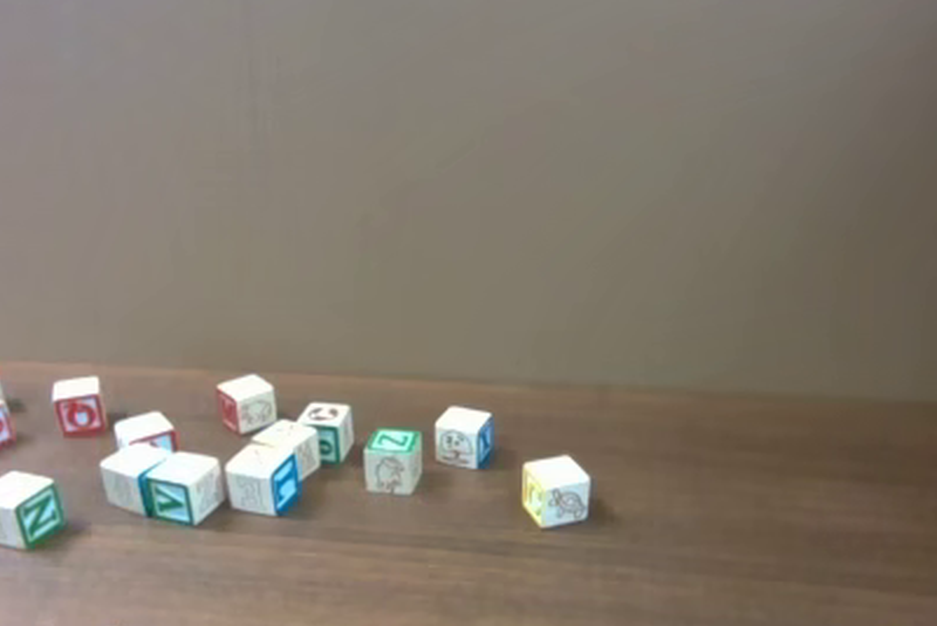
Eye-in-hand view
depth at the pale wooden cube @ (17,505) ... 41 cm.
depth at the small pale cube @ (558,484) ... 44 cm.
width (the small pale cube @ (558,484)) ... 4 cm.
